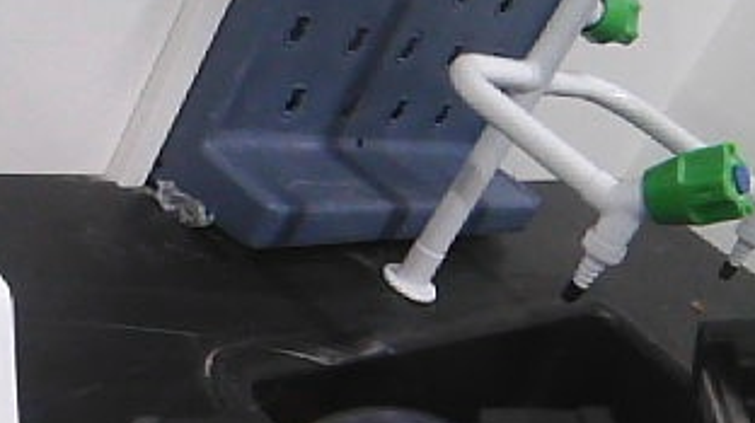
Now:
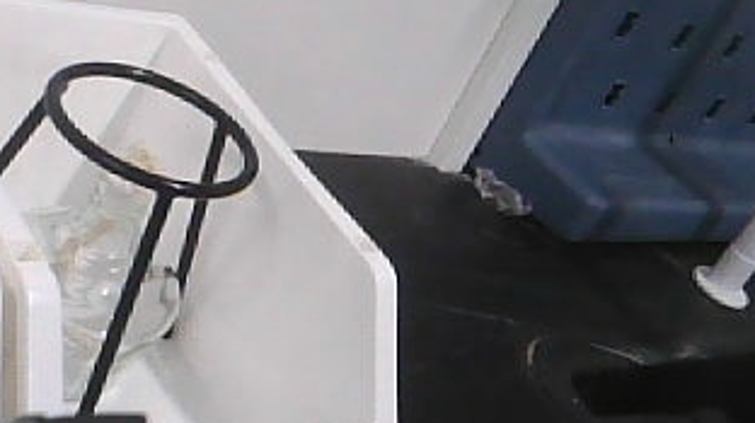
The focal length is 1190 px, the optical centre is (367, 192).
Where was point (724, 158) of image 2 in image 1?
[412, 157]
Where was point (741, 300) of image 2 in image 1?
[430, 294]
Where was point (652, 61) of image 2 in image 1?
[329, 65]
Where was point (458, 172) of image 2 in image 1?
[139, 186]
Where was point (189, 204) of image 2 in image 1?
out of view
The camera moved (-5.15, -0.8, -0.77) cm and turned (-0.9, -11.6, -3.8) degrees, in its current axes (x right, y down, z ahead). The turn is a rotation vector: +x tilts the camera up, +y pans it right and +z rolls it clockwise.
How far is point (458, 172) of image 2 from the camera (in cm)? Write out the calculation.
Match in image 1: (139, 186)
Lens distortion: small
Without the rotation = (139, 186) rotated by (0.9, 11.6, 3.8) degrees = (384, 161)
Parallax in x = 384 - 458 = -74 px
Pixels from centre = 384 - 367 = 17 px
Depth = (focal length * move right - pixels from centre * move ahead) / parallax = (1190 * (-5.15) - 17 * (-0.77)) / (-74) = (-6128.5 - (-13.09)) / (-74) = -6115.41 / (-74) = 82.6 cm
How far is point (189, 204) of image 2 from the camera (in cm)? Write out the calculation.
Match in image 1: out of view, so can't triangulate
Depth ≈ 48.9 cm
